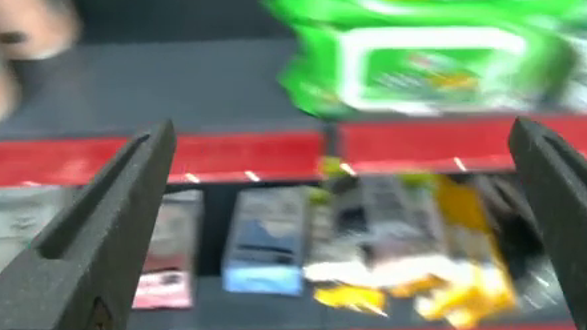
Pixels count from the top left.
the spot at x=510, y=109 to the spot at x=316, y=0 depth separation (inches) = 2.6
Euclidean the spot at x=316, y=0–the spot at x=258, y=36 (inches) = 7.3
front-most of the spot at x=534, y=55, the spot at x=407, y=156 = spot at x=534, y=55
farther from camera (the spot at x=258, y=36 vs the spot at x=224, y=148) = spot at x=258, y=36
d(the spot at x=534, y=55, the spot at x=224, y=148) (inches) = 9.6
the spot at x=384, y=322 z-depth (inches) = 27.3
